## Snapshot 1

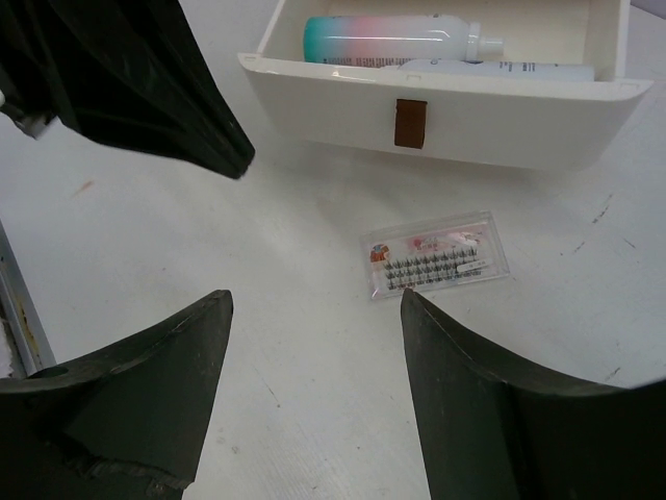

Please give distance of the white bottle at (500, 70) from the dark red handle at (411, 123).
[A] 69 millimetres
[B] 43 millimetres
A

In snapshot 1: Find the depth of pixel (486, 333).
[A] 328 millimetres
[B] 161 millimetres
A

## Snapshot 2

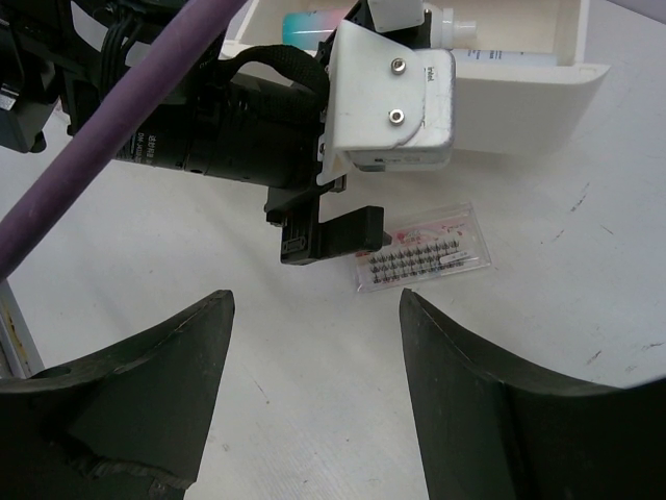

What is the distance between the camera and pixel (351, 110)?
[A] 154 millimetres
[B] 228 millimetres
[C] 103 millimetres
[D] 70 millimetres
A

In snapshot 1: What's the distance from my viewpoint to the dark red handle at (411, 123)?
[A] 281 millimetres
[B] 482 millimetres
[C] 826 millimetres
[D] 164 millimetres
A

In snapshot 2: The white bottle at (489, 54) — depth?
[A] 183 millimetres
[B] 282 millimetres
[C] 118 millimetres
B

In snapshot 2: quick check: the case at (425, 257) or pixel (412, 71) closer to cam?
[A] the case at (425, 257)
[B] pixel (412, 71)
B

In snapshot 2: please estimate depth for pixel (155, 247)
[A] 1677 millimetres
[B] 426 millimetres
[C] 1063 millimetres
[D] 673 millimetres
B

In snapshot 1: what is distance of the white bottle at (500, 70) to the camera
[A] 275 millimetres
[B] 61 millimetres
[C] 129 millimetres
A

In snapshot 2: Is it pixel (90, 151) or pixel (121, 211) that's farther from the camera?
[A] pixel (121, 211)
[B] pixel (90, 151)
A

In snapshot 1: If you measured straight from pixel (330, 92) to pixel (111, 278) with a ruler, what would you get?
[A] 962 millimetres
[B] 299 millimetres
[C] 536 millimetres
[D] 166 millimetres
B

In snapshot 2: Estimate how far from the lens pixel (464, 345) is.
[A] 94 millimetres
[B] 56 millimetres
A

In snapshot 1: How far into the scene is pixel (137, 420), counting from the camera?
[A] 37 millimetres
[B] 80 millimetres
B

